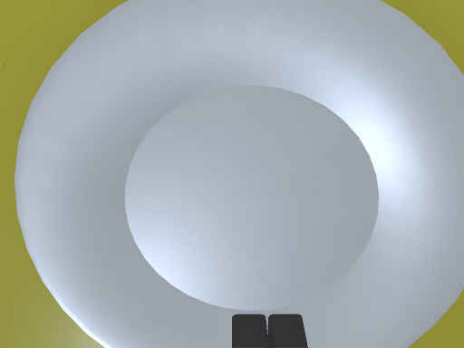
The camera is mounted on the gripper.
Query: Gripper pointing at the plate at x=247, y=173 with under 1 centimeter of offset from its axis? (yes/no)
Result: No
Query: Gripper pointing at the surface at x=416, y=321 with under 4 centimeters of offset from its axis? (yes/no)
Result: No
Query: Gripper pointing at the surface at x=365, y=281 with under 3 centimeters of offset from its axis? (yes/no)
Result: No
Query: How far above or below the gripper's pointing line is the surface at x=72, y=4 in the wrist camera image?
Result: 8.8 centimeters up
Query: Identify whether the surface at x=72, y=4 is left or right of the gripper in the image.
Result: Left
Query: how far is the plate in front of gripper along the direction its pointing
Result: 6.5 centimeters
